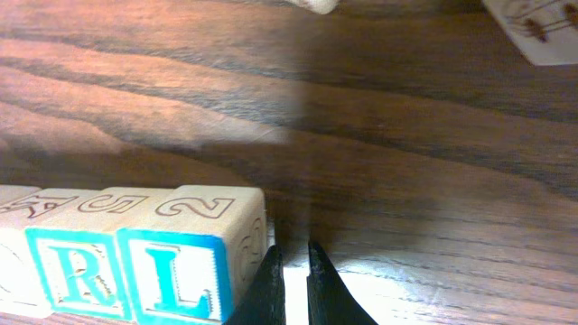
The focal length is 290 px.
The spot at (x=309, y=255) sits 8.4 centimeters from the camera.
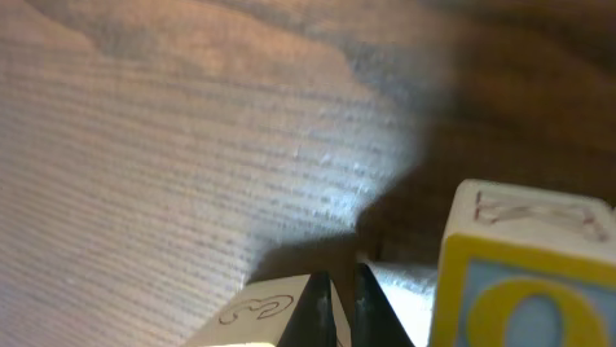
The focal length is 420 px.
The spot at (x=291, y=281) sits 11.5 centimeters from the camera.
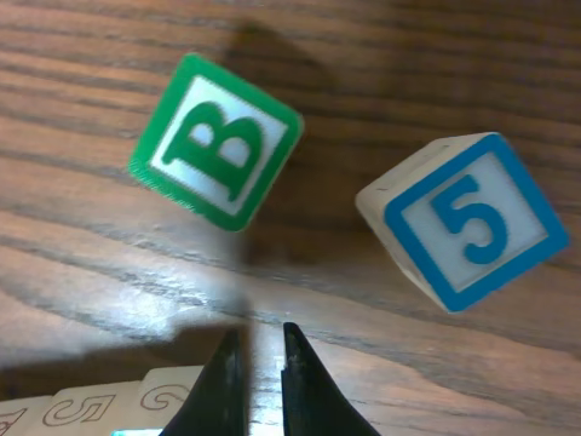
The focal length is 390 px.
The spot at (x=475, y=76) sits 11.4 centimeters from the camera.
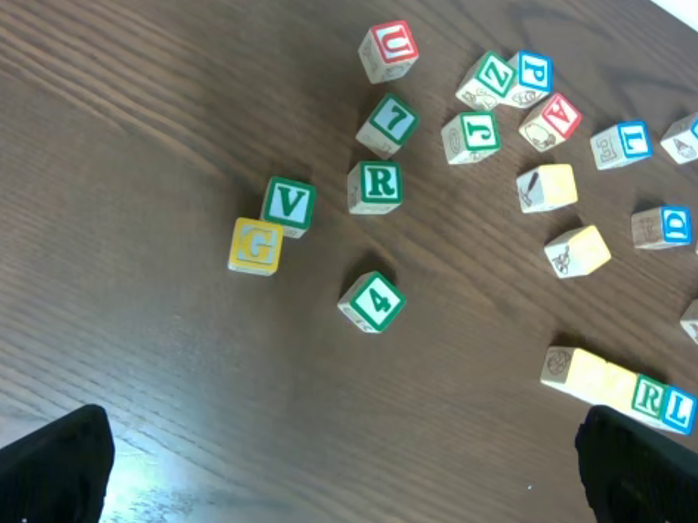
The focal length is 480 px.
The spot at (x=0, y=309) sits 28.0 centimeters from the camera.
